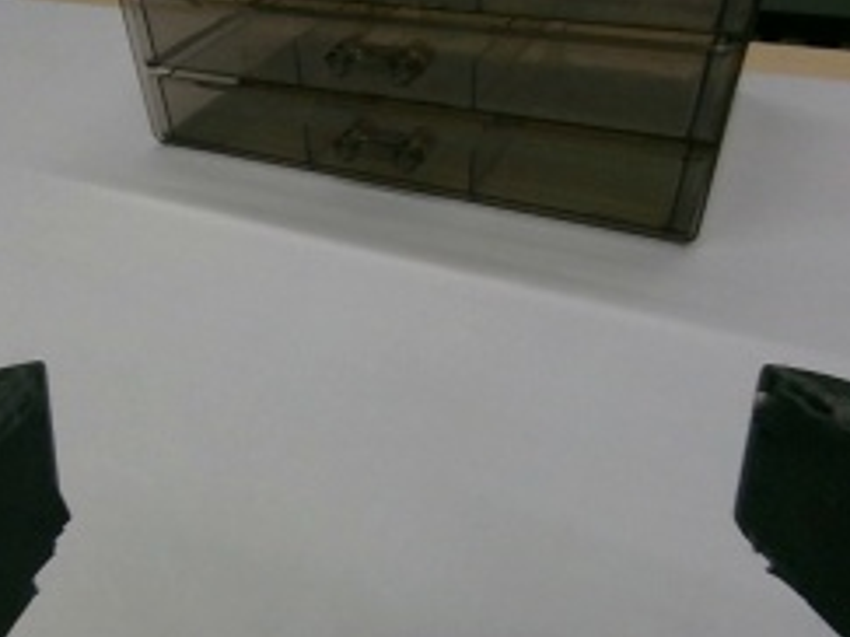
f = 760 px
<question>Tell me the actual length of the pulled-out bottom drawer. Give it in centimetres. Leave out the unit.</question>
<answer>22.4</answer>
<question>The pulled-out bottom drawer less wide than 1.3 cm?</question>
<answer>No.</answer>
